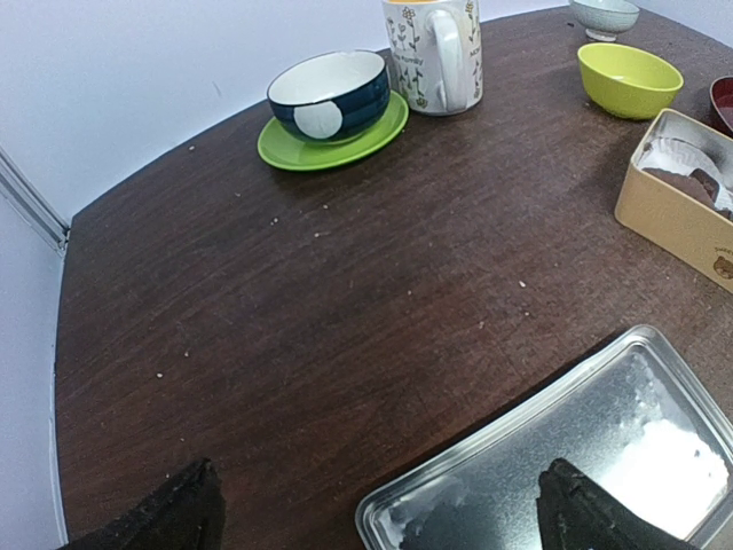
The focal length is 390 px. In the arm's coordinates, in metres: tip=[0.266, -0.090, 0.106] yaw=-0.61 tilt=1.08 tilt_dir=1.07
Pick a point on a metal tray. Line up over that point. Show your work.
Metal tray: at (630, 415)
Going straight down, the gripper lands at: (418, 508)
Error right in the picture: about 0.117 m
Error up in the picture: about 0.033 m
Picture right, in the arm's axes = (cos(yaw), sin(yaw)) = (cos(-0.61), sin(-0.61)) = (0.820, -0.573)
Picture up, in the arm's axes = (-sin(yaw), cos(yaw)) = (0.573, 0.820)
Move = error right * picture right + error up * picture up = 0.117 * (0.820, -0.573) + 0.033 * (0.573, 0.820) = (0.115, -0.040) m
Goal = tip + move = (0.266, -0.090) + (0.115, -0.040) = (0.381, -0.130) m
Length of the move = sqrt(0.115^2 + (-0.040)^2) = 0.122 m
Already lined up (within 0.02 m)? 0.122 >= 0.02, so no
